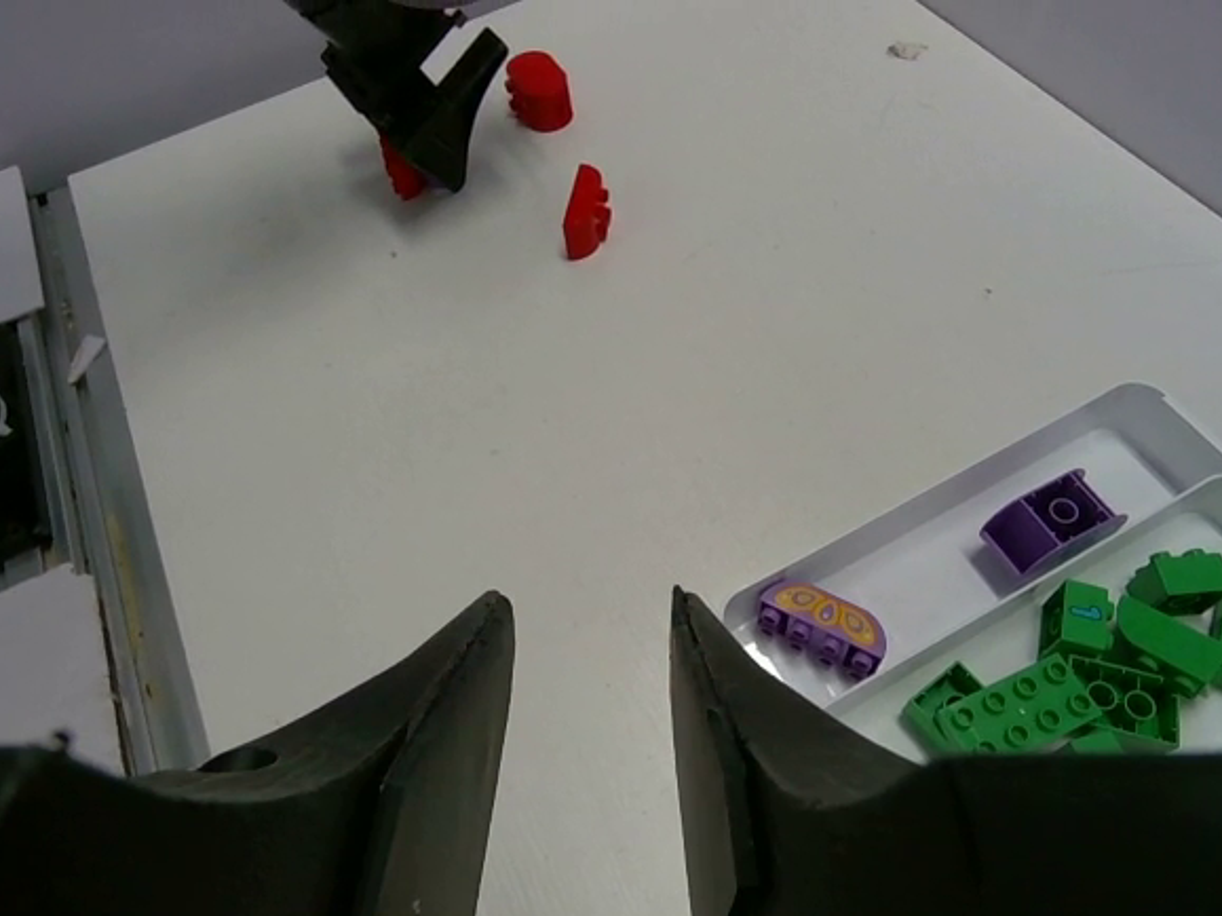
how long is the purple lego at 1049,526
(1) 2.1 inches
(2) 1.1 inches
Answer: (1)
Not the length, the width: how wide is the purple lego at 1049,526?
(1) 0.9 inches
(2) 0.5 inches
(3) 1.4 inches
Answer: (3)
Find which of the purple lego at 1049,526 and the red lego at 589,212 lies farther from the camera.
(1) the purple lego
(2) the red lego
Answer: (2)
